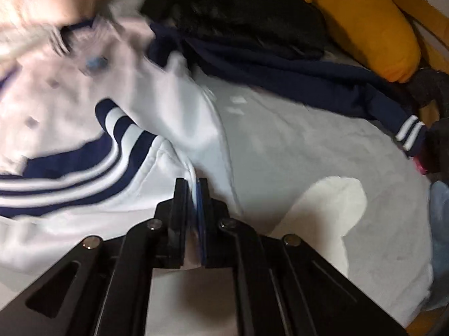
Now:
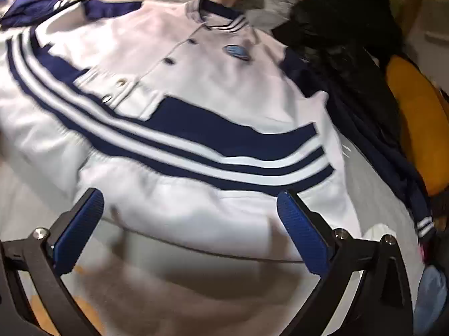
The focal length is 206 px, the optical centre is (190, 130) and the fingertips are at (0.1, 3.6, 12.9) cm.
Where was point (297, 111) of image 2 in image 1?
[155, 94]
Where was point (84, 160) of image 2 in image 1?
[4, 233]
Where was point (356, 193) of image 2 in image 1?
[255, 158]
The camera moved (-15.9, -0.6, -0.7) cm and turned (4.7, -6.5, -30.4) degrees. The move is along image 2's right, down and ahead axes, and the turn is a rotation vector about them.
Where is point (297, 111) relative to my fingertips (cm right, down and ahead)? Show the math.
Same point in image 1: (155, 94)
Lens distortion: too large to triangulate
Depth by eye ≈ 27.4 cm
Right of the camera ≈ 15.8 cm
Down from the camera ≈ -2.9 cm
From the fingertips = (right, down, depth) - fingertips = (15.8, -2.9, 27.4) - (0.1, 3.6, 12.9) = (15.7, -6.5, 14.5) cm
Between the fingers? no
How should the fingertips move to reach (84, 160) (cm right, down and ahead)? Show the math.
Same point in image 1: (4, 233)
Lens distortion: too large to triangulate
Depth by eye ≈ 14.5 cm
Right of the camera ≈ -8.3 cm
Down from the camera ≈ 2.4 cm
From the fingertips = (right, down, depth) - fingertips = (-8.3, 2.4, 14.5) - (0.1, 3.6, 12.9) = (-8.4, -1.2, 1.6) cm
Between the fingers? no
